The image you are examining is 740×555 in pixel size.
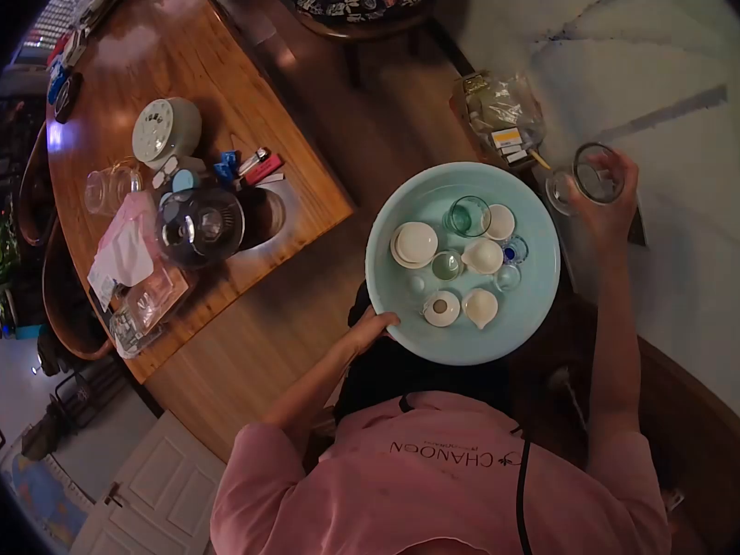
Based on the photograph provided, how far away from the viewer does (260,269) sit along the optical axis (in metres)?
0.47

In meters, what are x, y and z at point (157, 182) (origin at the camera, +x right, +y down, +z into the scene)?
(-0.359, -0.157, 0.357)

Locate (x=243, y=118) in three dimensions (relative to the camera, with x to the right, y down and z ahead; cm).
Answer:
(-22.5, -27.4, 40.3)

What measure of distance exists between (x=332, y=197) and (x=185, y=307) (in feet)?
1.24

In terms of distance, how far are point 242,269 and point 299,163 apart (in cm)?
20.9

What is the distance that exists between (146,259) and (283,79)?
1170 millimetres

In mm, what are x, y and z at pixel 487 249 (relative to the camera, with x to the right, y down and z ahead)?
(271, -65, 618)

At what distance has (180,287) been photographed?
0.40 meters

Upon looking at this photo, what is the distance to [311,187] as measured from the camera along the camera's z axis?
42.9 centimetres

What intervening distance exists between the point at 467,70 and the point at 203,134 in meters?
1.06

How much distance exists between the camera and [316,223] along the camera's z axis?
17.54 inches

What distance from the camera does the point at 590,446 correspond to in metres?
0.25

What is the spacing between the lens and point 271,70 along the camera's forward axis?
1.08 m

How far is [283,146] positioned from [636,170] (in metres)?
0.50

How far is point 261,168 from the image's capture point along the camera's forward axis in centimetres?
41.7

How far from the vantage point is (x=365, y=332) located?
19.50 inches

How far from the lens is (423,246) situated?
0.57 m

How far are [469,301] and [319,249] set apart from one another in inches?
33.34
